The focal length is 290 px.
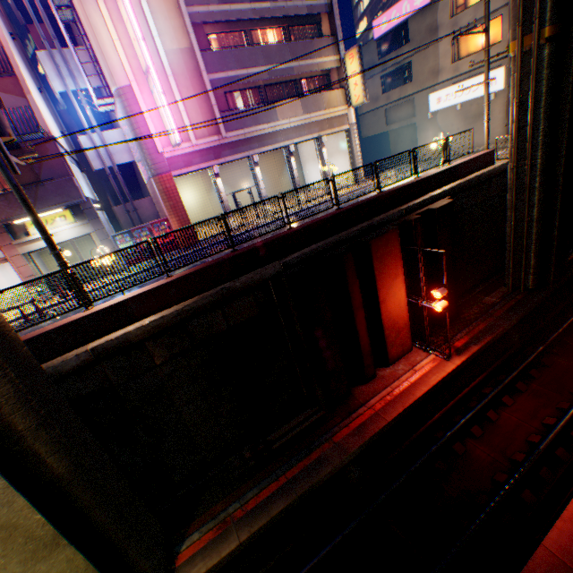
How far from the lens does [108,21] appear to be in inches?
555

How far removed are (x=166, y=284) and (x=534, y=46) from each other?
16044 mm

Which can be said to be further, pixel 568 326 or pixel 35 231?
pixel 35 231

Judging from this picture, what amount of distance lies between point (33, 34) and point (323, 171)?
25866 mm

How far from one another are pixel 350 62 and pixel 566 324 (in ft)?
66.7

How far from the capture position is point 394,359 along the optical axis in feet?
42.4

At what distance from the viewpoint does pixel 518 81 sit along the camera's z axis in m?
11.7

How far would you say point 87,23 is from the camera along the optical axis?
1427 centimetres

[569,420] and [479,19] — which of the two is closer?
[569,420]

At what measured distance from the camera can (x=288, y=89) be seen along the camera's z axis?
20.9m

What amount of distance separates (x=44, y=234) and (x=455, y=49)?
31.4 meters

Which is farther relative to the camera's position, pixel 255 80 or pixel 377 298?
pixel 255 80

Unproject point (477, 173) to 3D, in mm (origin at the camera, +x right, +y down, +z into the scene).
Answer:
(9492, -5624, 14227)

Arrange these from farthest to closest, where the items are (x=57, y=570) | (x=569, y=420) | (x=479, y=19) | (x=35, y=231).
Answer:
(x=479, y=19)
(x=35, y=231)
(x=569, y=420)
(x=57, y=570)

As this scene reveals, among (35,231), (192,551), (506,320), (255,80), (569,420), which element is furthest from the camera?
(255,80)

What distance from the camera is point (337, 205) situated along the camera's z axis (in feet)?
37.2

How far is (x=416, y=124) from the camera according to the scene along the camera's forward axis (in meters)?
28.2

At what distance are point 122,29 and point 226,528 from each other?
73.1 ft

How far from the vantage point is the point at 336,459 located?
31.6ft

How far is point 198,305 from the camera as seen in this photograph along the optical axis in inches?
343

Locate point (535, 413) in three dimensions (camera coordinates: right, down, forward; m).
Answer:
(9.12, 4.64, 10.48)

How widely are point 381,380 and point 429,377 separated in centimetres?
186

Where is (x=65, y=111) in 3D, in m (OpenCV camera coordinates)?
(-19.56, -15.51, 25.39)
